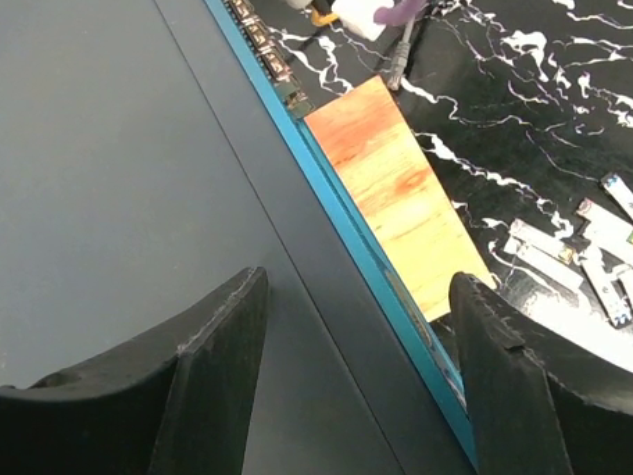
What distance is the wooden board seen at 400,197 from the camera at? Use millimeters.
I'd estimate 475 mm.
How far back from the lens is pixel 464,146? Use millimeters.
Estimated at 475 mm.
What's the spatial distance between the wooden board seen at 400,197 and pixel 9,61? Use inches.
I'd say 12.8 in.
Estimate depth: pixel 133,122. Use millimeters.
Roughly 190 mm.
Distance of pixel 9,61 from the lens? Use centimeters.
Its depth is about 21.7 cm.
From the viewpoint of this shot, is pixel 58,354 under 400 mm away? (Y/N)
Y.
